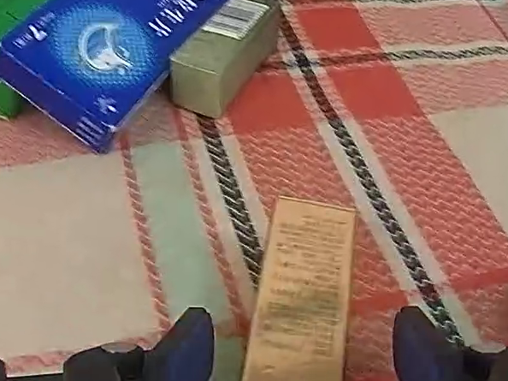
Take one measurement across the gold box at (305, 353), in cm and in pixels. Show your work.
Physical size ≈ 2.4 cm
Opposite edges: (247, 343), (346, 360)
Size in the image = √((346 - 247)² + (360 - 343)²) = 100 px
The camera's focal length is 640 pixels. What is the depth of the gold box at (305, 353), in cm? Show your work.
Depth = focal length · physical size / size in the image = 640 · 2.4 / 100 = 15.4 cm
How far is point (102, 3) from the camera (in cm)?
23.9
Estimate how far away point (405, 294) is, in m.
0.200
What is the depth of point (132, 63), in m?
0.233
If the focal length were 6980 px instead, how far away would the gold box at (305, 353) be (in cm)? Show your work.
Depth = focal length · physical size / size in the image = 6980 · 2.4 / 100 = 167.5 cm
